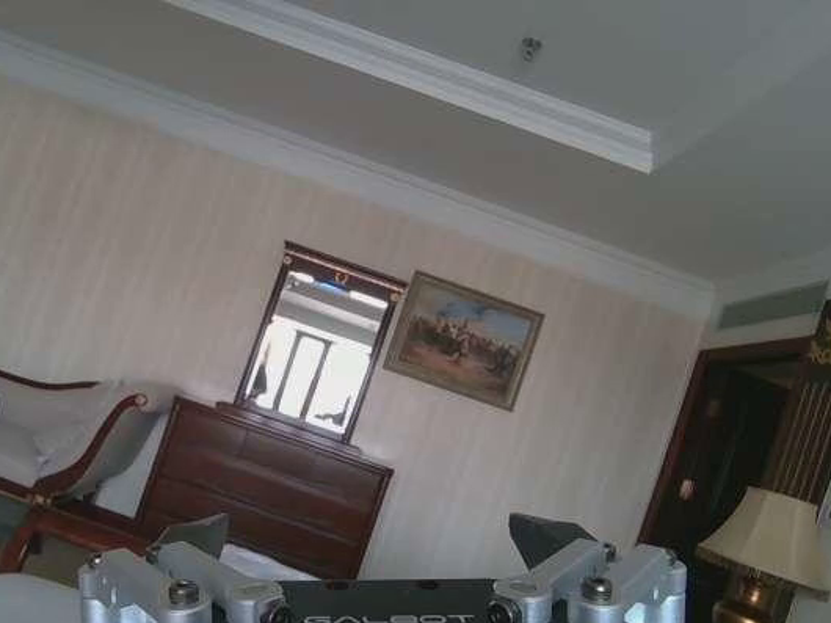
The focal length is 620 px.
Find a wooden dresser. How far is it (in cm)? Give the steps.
Location: (262, 485)
Edge pixels: (156, 460), (371, 534)
Size in pixels = sqrt((371 - 156)^2 + (534 - 460)^2) = 227 px
Real size: about 110.3 cm
Distance from the camera = focal length * real size / size in pixels = 620 * 110.3 / 227 = 301.3 cm
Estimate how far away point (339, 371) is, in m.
3.447
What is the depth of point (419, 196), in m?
3.510
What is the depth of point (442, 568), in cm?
345.5
